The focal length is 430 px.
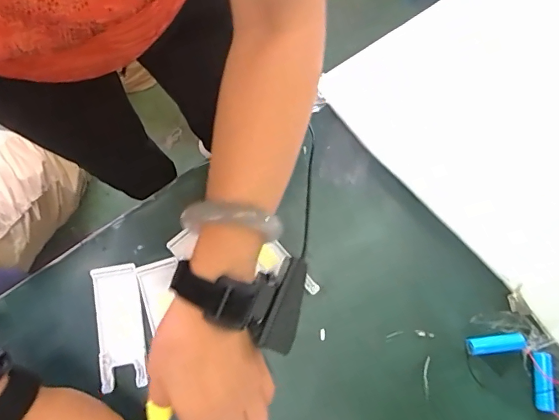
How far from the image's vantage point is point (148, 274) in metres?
0.392

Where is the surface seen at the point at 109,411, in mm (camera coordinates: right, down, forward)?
(-129, 153, 324)

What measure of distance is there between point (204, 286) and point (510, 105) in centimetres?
131.5

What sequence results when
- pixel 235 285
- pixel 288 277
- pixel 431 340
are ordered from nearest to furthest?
pixel 235 285
pixel 288 277
pixel 431 340

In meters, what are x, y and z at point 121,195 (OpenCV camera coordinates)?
(-0.434, -0.039, 1.176)

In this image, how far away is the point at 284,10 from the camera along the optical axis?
0.276 metres

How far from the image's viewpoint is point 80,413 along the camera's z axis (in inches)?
12.20

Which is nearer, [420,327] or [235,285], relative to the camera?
[235,285]

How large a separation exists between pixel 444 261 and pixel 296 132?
0.684ft

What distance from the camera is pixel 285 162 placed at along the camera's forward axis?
0.312 meters

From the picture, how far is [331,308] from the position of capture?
1.346ft

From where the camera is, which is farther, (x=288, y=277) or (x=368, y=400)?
(x=368, y=400)

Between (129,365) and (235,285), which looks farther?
(129,365)

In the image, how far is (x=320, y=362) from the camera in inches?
15.85

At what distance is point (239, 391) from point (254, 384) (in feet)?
0.051

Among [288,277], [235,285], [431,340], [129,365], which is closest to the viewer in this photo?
[235,285]

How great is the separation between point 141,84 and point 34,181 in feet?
1.315

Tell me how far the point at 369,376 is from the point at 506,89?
1.147 metres

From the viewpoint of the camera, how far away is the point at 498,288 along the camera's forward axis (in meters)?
0.419

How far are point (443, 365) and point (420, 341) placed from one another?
0.030 m

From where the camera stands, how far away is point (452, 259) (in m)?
0.420

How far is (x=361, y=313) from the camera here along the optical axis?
0.415 meters

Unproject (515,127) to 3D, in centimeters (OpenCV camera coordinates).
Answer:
(68.7, -23.9, 129.2)
